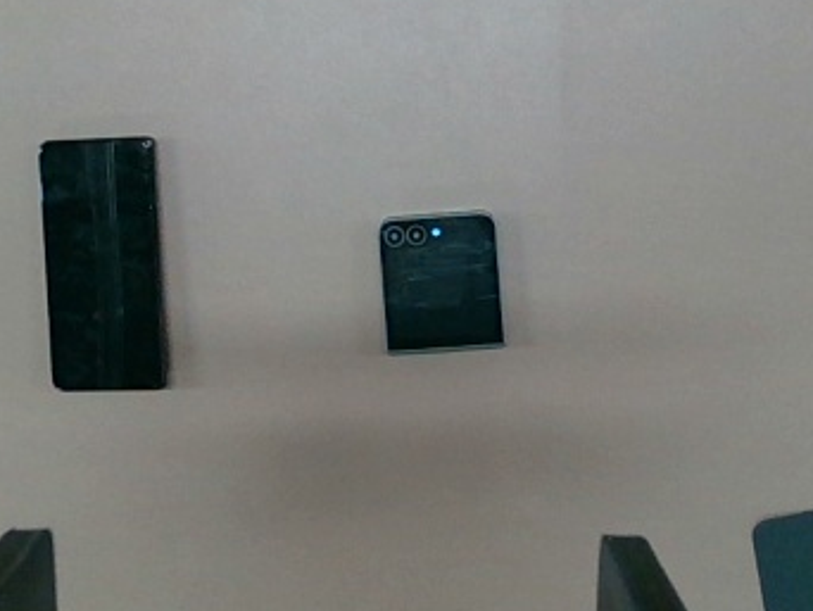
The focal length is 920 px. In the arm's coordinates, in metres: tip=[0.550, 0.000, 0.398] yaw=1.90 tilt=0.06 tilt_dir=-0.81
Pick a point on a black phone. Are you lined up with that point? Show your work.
Black phone: pixel (440, 286)
Going straight down, the gripper lands at: (405, 235)
Gap right in the picture ≈ 0.021 m
Gap up in the picture ≈ -0.031 m
Picture right, in the arm's axes = (cos(yaw), sin(yaw)) = (cos(1.90), sin(1.90)) = (-0.323, 0.946)
Picture up, in the arm's axes = (-sin(yaw), cos(yaw)) = (-0.946, -0.323)
Move = gap right × picture right + gap up × picture up = 0.021 × (-0.323, 0.946) + (-0.031) × (-0.946, -0.323) = (0.023, 0.030) m
New position = tip + move = (0.550, 0.000) + (0.023, 0.030) = (0.573, 0.030) m
Length of the move = √(0.023² + 0.030²) = 0.038 m
Lined up (within 0.02 m)? 0.038 ≥ 0.02, so no
